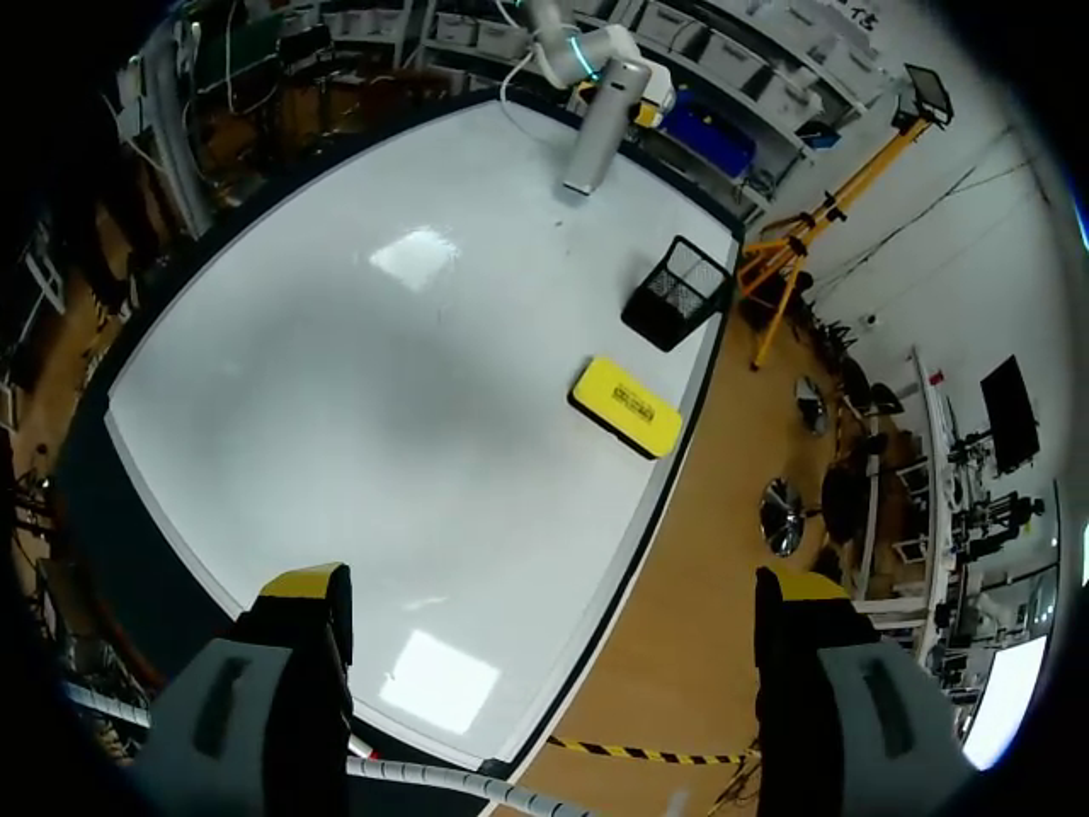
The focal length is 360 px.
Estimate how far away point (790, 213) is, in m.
1.616
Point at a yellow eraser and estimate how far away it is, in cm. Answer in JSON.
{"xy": [606, 392], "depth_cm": 32.6}
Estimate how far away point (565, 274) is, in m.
0.395
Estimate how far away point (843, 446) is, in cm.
180.0
